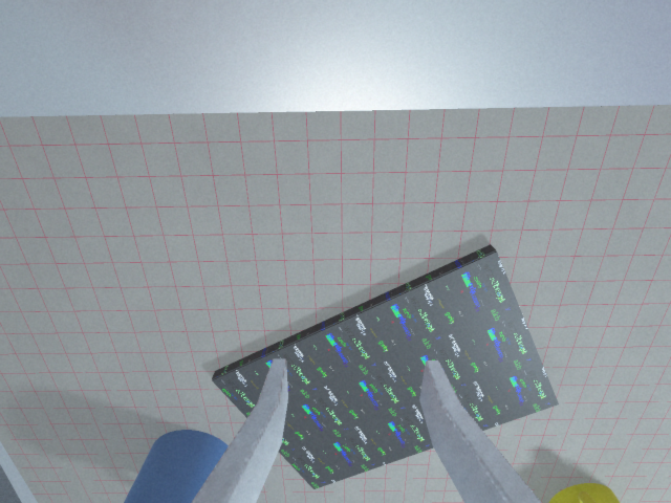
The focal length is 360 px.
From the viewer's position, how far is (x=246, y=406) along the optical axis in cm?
30.7

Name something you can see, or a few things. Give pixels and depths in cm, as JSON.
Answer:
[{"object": "book", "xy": [383, 369], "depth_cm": 28.9}]

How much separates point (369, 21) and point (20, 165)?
0.233 metres

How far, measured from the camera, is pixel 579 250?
10.05 inches

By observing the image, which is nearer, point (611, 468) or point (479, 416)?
point (479, 416)

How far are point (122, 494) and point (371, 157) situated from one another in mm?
424

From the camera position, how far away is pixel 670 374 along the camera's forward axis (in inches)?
11.99

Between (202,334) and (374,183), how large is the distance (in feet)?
0.589

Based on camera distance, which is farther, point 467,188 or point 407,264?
point 407,264

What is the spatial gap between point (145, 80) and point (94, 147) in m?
0.055

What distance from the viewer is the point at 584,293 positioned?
0.888 ft

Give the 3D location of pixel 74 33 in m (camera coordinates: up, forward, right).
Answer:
(0.121, 0.199, -0.144)

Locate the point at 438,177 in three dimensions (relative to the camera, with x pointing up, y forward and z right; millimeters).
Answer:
(48, 233, 67)

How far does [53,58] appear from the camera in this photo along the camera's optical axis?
205 mm

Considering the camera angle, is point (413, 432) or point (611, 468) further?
point (611, 468)

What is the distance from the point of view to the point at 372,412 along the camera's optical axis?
12.20 inches

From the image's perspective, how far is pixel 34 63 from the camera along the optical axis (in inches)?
8.11

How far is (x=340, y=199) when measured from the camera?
0.240 metres
